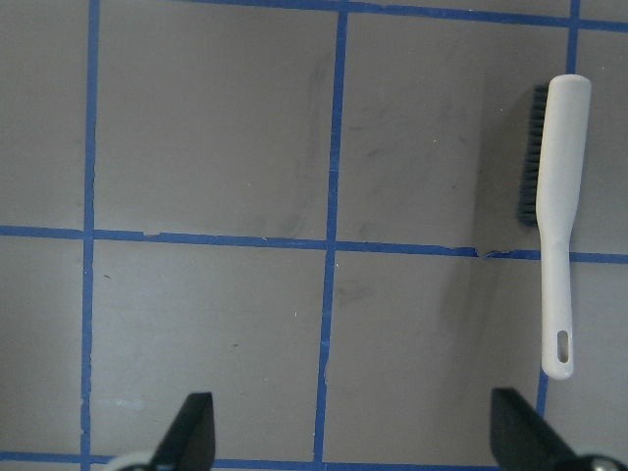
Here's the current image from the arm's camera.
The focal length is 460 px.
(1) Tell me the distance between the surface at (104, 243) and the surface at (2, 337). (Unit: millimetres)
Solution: 143 millimetres
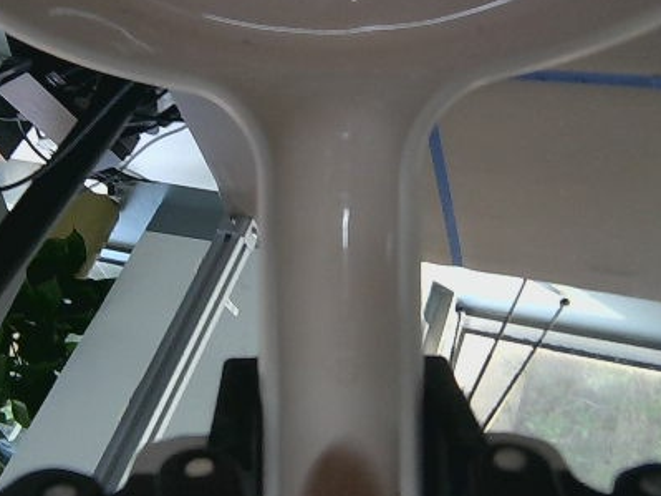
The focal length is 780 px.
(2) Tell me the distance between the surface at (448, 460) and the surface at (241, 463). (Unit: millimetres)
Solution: 33 millimetres
